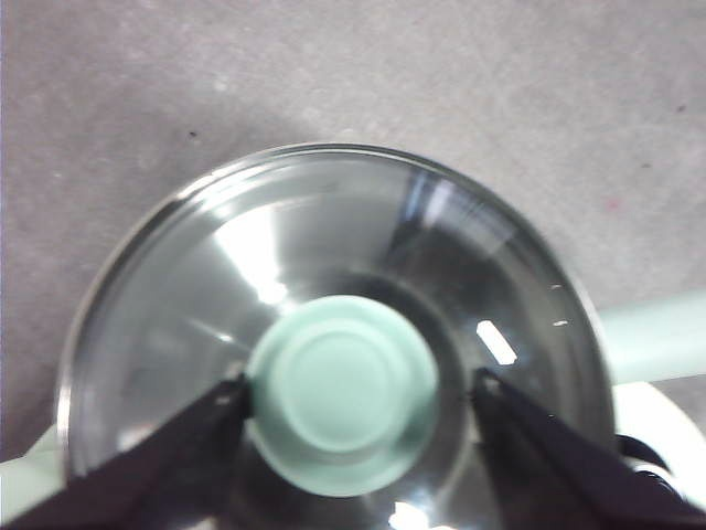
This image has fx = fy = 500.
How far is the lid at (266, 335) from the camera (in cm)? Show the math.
True span ≈ 15.4 cm
Edge pixels: (71, 334), (595, 339)
Span in the image = √((595 - 71)² + (339 - 334)²) = 524 px
Depth = focal length · true span / span in the image = 500 · 15.4 / 524 = 14.7 cm
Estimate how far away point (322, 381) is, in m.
0.107
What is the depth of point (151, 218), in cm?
15.1
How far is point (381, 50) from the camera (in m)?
0.345
